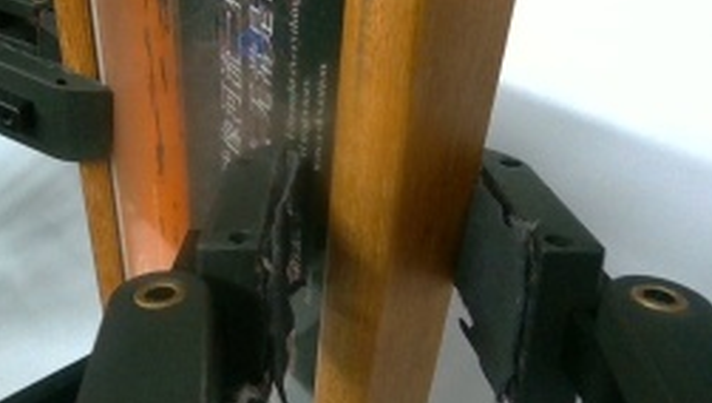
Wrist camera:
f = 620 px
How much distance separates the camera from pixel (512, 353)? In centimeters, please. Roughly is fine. 8 centimeters
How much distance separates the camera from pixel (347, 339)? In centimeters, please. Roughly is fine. 9 centimeters
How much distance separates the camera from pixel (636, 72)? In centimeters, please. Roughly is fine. 24 centimeters
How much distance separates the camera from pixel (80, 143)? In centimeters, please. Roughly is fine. 16 centimeters
